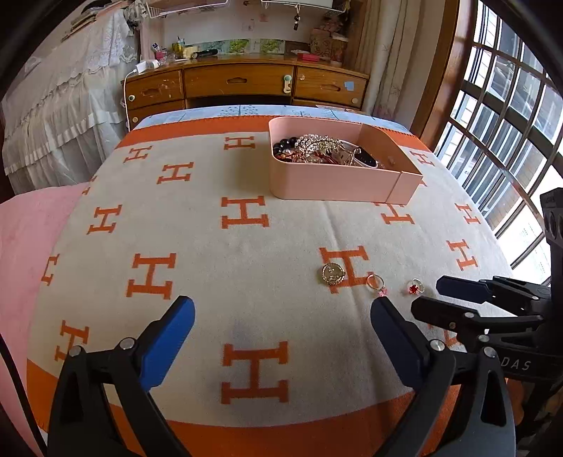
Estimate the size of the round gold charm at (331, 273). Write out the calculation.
True size ≈ 2.0 cm
Edge pixels: (324, 264), (339, 282)
Size in the image = √((339 − 324)² + (282 − 264)²) = 23 px
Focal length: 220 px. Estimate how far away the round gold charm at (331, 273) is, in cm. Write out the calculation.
Depth = focal length × true size / size in the image = 220 × 2.0 / 23 = 19.1 cm
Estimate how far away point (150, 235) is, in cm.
18.6
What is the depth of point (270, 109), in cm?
40.6
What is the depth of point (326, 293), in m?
0.166
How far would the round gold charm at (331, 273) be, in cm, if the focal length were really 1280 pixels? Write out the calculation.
Depth = focal length × true size / size in the image = 1280 × 2.0 / 23 = 111.3 cm
